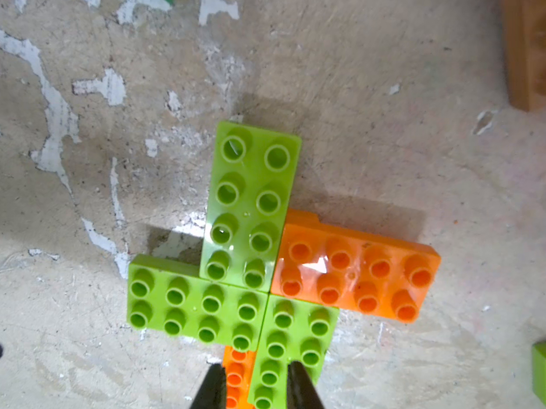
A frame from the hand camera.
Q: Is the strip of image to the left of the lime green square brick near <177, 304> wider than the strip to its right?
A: no
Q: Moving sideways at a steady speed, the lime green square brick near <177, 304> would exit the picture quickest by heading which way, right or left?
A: left
